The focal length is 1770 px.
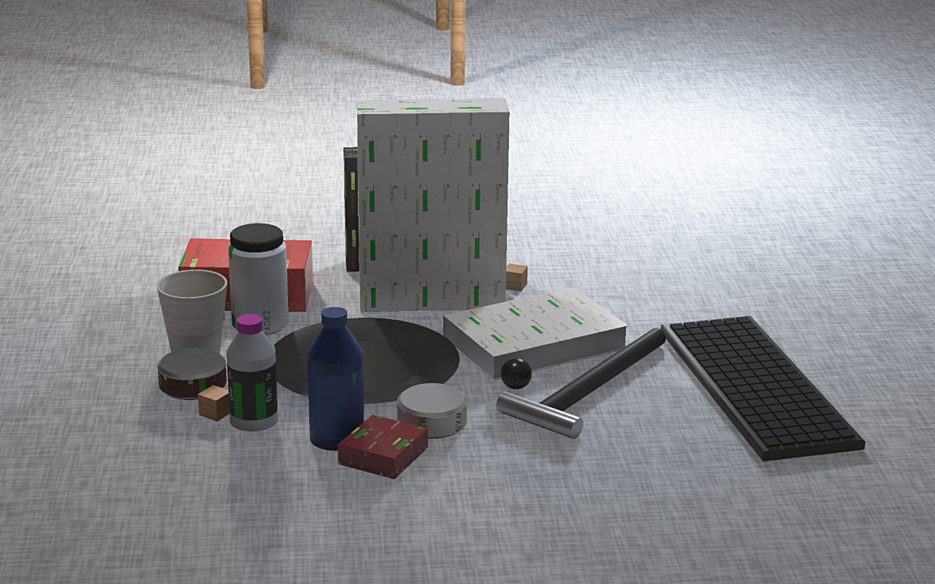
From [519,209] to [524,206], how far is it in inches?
0.50

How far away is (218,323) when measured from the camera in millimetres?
2281

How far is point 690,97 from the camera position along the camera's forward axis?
3319 millimetres

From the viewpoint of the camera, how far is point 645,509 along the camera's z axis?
1971 mm

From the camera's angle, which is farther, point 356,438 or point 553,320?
point 553,320

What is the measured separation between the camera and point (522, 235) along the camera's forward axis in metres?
2.69

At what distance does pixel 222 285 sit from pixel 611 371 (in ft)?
1.70

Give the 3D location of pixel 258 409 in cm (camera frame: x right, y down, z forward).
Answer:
(-25.0, 14.1, 211.5)

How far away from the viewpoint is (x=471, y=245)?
240.7cm

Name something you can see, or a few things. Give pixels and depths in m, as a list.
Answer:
- keyboard (761, 389): 2.203 m
- box (383, 446): 2.040 m

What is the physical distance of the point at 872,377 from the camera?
2272mm

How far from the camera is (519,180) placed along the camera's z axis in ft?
9.54

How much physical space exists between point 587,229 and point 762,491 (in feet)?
2.60

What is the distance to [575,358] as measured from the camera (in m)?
2.31

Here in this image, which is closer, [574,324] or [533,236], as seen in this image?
[574,324]

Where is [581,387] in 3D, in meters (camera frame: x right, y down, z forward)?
(0.141, 0.119, 2.192)

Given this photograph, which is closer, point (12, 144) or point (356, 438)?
point (356, 438)

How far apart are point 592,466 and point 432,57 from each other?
5.374 ft
